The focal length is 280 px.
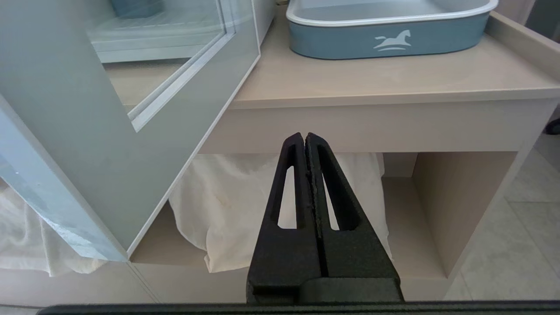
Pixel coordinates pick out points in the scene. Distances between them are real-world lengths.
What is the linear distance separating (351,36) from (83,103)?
40.4 centimetres

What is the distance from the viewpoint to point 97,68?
14.3cm

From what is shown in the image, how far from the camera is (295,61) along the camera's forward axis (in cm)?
48.0

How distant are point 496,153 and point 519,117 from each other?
12.6 cm

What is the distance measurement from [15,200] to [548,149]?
2.173 metres

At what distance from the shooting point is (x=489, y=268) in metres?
1.043

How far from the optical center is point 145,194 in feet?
0.607

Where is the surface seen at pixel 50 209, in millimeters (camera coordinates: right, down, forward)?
(-120, 27, 147)

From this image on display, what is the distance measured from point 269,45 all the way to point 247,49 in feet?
0.460

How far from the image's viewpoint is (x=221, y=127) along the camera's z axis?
434 millimetres

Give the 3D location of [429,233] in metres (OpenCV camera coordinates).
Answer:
(0.399, 0.206, 0.753)

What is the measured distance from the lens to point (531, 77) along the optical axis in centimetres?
36.8

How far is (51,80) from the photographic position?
121 mm

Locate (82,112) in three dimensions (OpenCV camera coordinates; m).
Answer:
(-0.096, -0.022, 0.137)

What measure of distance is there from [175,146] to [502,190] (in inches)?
21.34

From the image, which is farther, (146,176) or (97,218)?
(146,176)

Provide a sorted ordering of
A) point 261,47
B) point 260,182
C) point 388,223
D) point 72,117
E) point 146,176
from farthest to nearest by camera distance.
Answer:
1. point 388,223
2. point 260,182
3. point 261,47
4. point 146,176
5. point 72,117

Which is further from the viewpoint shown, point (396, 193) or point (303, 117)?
point (396, 193)

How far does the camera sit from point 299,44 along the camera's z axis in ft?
1.603

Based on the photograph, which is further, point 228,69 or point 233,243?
point 233,243

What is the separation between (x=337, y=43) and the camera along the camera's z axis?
1.484 ft

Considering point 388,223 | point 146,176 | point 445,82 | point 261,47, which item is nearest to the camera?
point 146,176

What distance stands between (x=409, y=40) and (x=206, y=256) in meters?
0.673
